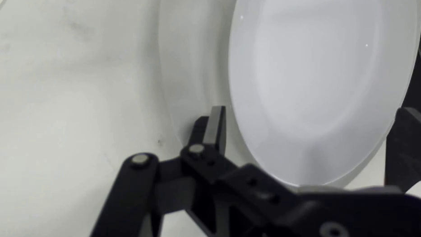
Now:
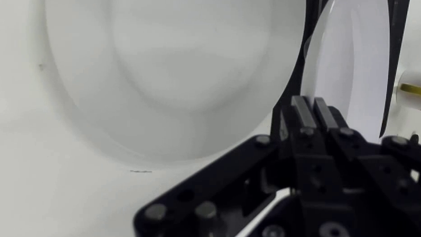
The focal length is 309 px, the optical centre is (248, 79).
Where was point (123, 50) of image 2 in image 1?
[241, 103]
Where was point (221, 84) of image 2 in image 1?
[337, 106]
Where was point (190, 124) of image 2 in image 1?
[313, 161]
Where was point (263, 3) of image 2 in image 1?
out of view
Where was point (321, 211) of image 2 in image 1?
on the gripper
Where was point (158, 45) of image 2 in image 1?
[272, 85]
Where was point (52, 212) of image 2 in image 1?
out of view
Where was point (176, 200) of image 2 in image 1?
on the gripper
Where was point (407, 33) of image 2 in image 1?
out of view
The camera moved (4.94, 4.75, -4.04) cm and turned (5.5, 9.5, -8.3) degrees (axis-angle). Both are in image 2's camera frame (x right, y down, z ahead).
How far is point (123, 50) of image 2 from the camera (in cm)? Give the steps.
Match in image 1: (241, 103)
Lens distortion: small
With the camera's turn undone = (241, 103) rotated by (-5.5, -9.5, 8.3) degrees = (183, 129)
Disparity in y = 129 - 50 = 79 px
Pixels from centre = 129 - 79 = 50 px
Depth = (focal length · move down - pixels from centre · move ahead) / disparity = (309 · 4.75 - 50 · (-4.04)) / 79 = (1467.75 - (-202)) / 79 = 1669.75 / 79 = 21.1 cm
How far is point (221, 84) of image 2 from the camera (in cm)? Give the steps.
Match in image 1: (337, 106)
Lens distortion: small
With the camera's turn undone = (337, 106) rotated by (-5.5, -9.5, 8.3) degrees = (278, 144)
Disparity in y = 144 - 84 = 60 px
Pixels from centre = 144 - 79 = 65 px
Depth = (focal length · move down - pixels from centre · move ahead) / disparity = (309 · 4.75 - 65 · (-4.04)) / 60 = (1467.75 - (-262.6)) / 60 = 1730.35 / 60 = 28.8 cm
